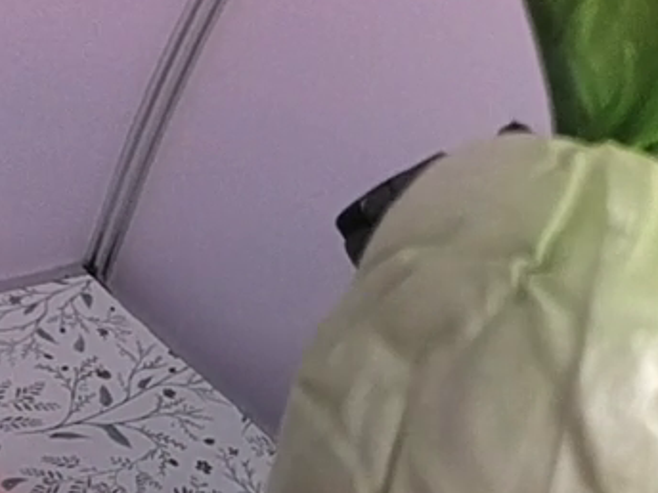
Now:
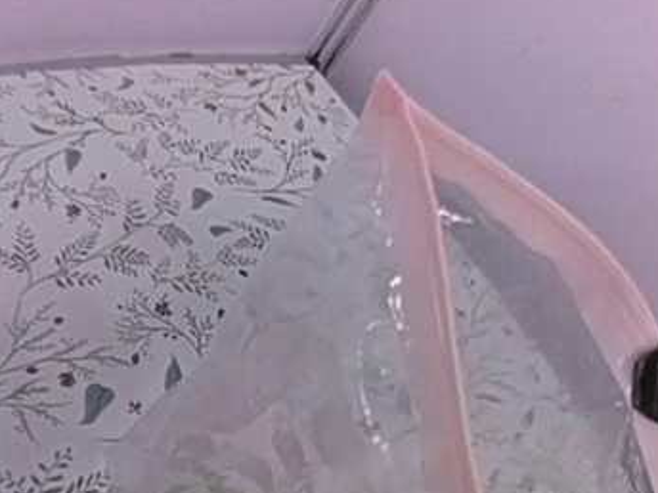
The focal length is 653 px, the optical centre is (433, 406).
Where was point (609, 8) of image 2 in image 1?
[357, 154]
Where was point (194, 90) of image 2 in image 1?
out of view
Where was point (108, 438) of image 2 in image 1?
out of view
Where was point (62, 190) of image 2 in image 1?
out of view
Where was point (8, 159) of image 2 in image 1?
out of view
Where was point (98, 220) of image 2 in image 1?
out of view
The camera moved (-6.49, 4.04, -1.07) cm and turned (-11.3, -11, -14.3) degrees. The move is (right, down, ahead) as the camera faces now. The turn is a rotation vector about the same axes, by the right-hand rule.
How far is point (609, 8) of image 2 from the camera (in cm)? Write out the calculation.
Match in image 1: (357, 154)
Lens distortion: too large to triangulate
Depth ≈ 57.3 cm
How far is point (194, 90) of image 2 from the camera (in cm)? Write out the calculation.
Match in image 1: out of view, so can't triangulate
Depth ≈ 58.8 cm
